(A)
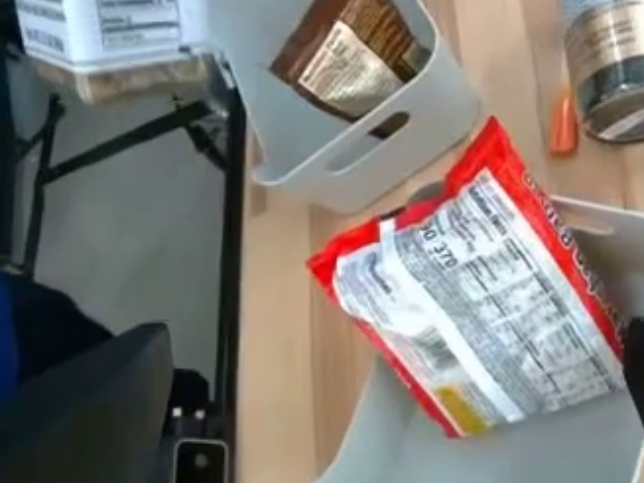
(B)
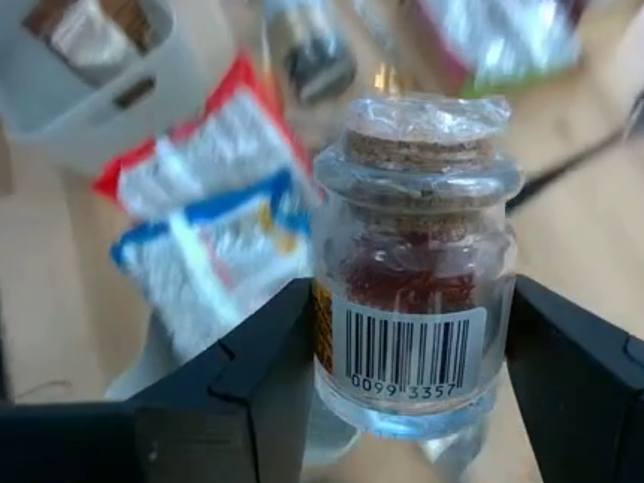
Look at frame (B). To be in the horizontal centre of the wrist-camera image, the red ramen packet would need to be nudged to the right.
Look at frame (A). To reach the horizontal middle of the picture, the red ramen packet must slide left.
